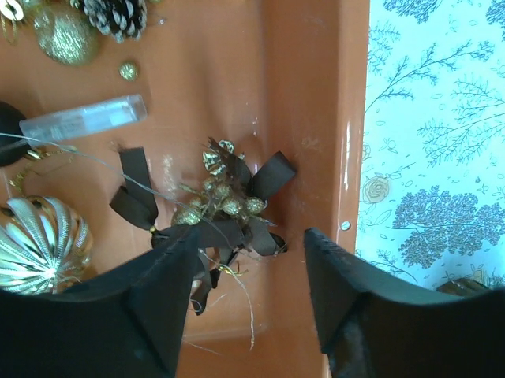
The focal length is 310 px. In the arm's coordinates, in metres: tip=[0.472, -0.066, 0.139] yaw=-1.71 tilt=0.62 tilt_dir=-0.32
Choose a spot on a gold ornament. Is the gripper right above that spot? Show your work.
Gold ornament: pixel (67, 38)
Where the gripper would land: (240, 200)
Error right in the picture ≈ -0.109 m
Error up in the picture ≈ 0.101 m
Picture right, in the arm's axes = (cos(yaw), sin(yaw)) = (cos(-1.71), sin(-1.71)) = (-0.139, -0.990)
Picture up, in the arm's axes = (-sin(yaw), cos(yaw)) = (0.990, -0.139)
Move = error right × picture right + error up × picture up = -0.109 × (-0.139, -0.990) + 0.101 × (0.990, -0.139) = (0.115, 0.094) m
Target = tip + move = (0.472, -0.066) + (0.115, 0.094) = (0.587, 0.028) m
Distance to move = √(0.115² + 0.094²) = 0.149 m
Lined up (within 0.02 m)? 0.149 ≥ 0.02, so no
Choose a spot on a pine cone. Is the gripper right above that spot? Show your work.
Pine cone: pixel (121, 19)
Where the gripper would land: (240, 200)
Error right in the picture ≈ -0.072 m
Error up in the picture ≈ 0.112 m
Picture right, in the arm's axes = (cos(yaw), sin(yaw)) = (cos(-1.71), sin(-1.71)) = (-0.139, -0.990)
Picture up, in the arm's axes = (-sin(yaw), cos(yaw)) = (0.990, -0.139)
Move = error right × picture right + error up × picture up = -0.072 × (-0.139, -0.990) + 0.112 × (0.990, -0.139) = (0.121, 0.056) m
Target = tip + move = (0.472, -0.066) + (0.121, 0.056) = (0.593, -0.010) m
Distance to move = √(0.121² + 0.056²) = 0.133 m
Lined up (within 0.02 m)? 0.133 ≥ 0.02, so no
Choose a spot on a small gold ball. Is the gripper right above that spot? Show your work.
Small gold ball: pixel (129, 70)
Where the gripper would land: (240, 200)
Error right in the picture ≈ -0.078 m
Error up in the picture ≈ 0.085 m
Picture right, in the arm's axes = (cos(yaw), sin(yaw)) = (cos(-1.71), sin(-1.71)) = (-0.139, -0.990)
Picture up, in the arm's axes = (-sin(yaw), cos(yaw)) = (0.990, -0.139)
Move = error right × picture right + error up × picture up = -0.078 × (-0.139, -0.990) + 0.085 × (0.990, -0.139) = (0.095, 0.065) m
Target = tip + move = (0.472, -0.066) + (0.095, 0.065) = (0.567, -0.001) m
Distance to move = √(0.095² + 0.065²) = 0.115 m
Lined up (within 0.02 m)? 0.115 ≥ 0.02, so no
